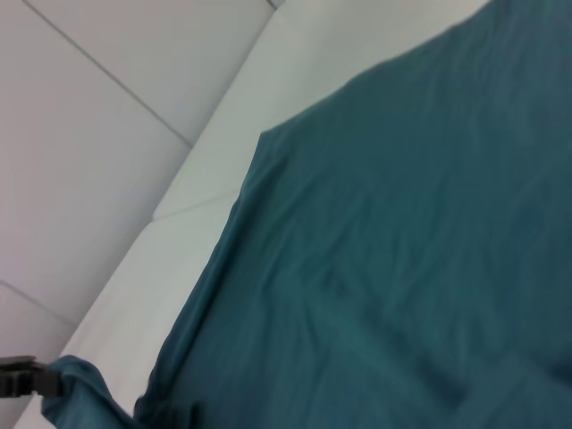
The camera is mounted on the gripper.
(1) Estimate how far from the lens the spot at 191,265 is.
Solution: From the look of it, the spot at 191,265 is 70.2 cm from the camera.
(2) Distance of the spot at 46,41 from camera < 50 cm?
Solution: no
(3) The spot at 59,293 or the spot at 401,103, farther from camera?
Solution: Looking at the spot at 59,293 and the spot at 401,103, the one further back is the spot at 59,293.
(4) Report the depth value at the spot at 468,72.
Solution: Looking through the camera, the spot at 468,72 is about 49.6 cm away.
